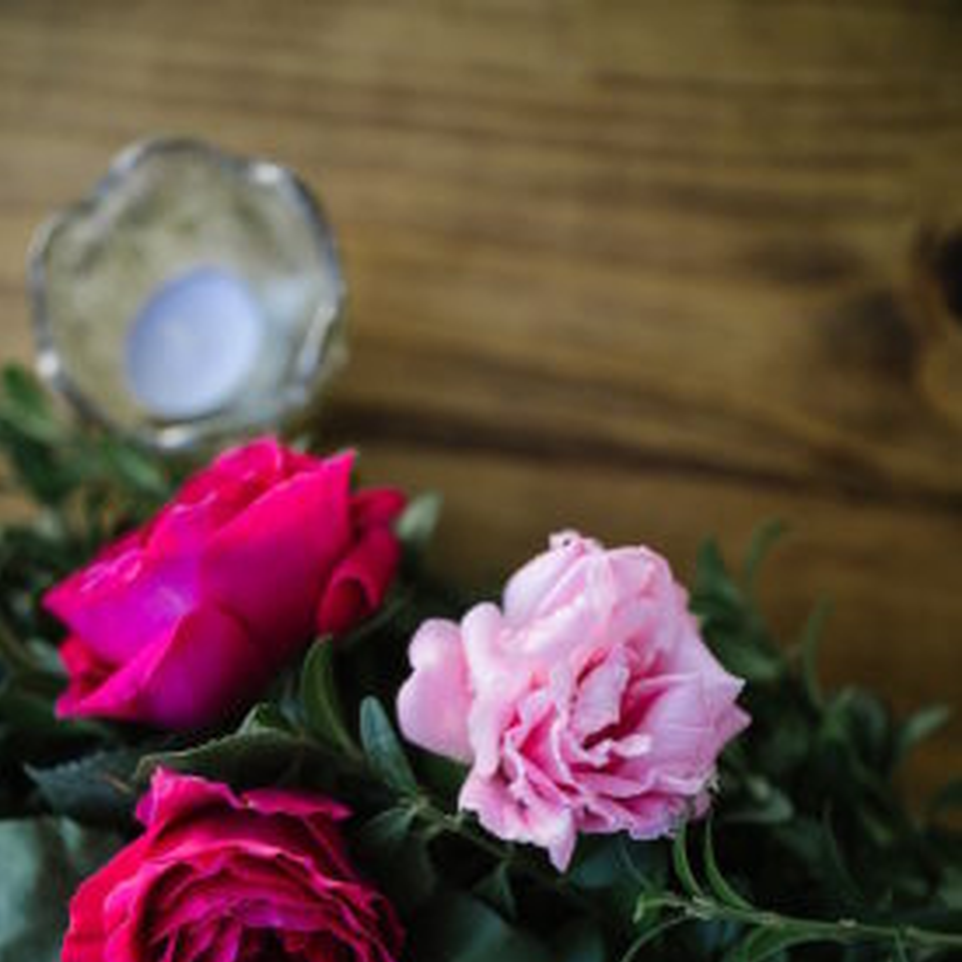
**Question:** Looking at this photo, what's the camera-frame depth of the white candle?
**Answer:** 62.0 centimeters

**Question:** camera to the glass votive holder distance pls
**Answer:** 62.3 centimeters

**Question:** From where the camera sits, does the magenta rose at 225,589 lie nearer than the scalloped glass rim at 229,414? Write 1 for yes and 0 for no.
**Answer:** 1

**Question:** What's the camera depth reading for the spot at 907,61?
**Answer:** 60.9 centimeters

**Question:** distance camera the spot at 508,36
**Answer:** 62.1 centimeters

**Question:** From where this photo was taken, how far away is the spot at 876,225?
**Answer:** 60.7 centimeters

